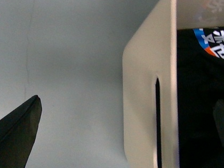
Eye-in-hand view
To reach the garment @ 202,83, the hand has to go right.
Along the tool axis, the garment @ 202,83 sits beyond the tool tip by 169 millimetres.
